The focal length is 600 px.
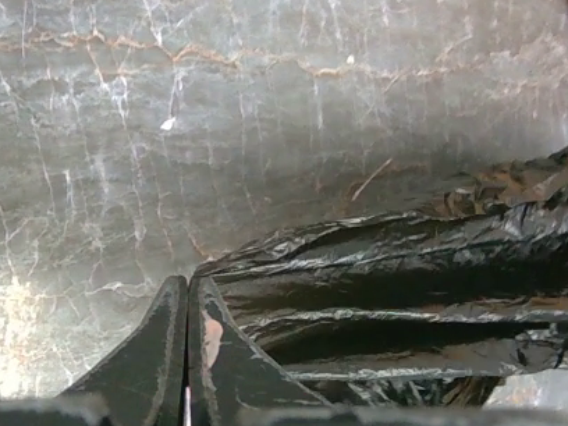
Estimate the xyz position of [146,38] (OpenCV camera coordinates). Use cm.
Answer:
(-5.2, -6.6, 22.1)

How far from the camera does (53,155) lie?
0.20 meters

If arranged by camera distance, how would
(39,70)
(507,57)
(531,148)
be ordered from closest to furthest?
1. (39,70)
2. (507,57)
3. (531,148)

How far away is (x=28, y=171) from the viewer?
195 millimetres

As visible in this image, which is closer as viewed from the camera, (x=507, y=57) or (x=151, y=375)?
(x=151, y=375)

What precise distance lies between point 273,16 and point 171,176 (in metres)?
0.09

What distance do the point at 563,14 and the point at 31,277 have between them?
14.87 inches

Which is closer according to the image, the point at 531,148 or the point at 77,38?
the point at 77,38

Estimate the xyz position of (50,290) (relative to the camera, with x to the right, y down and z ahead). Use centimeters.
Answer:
(-8.2, 2.7, 20.3)

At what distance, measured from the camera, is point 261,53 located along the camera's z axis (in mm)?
258

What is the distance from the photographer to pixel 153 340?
3.88 inches

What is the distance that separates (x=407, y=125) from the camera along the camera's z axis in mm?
325

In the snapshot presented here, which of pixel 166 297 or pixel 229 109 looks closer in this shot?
pixel 166 297

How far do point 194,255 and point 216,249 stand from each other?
0.01m

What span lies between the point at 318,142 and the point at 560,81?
0.733ft

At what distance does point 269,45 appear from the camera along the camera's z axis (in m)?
0.26

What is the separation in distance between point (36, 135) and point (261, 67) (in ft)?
0.34

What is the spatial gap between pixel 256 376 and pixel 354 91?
0.23 m

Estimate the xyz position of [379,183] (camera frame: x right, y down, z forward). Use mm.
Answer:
(47, -15, 314)

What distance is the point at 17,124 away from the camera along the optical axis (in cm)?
19.1

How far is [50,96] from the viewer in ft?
0.65

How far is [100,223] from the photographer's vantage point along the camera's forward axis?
214mm

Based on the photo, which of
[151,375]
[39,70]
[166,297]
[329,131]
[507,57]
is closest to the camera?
[151,375]
